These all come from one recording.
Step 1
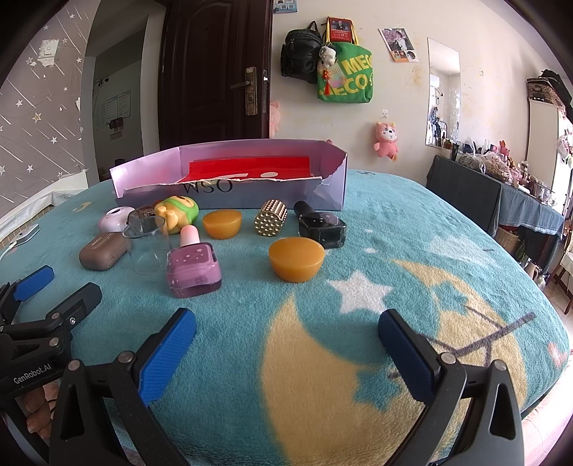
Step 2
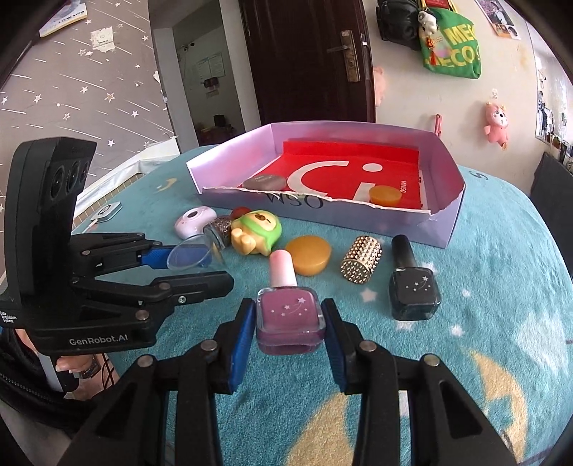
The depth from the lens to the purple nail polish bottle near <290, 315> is 103 millimeters.
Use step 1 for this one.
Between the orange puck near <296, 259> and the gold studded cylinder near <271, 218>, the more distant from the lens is the gold studded cylinder.
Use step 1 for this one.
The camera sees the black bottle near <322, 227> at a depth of 165 millimeters.
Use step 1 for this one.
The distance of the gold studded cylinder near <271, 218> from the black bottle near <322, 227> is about 46 millimeters.
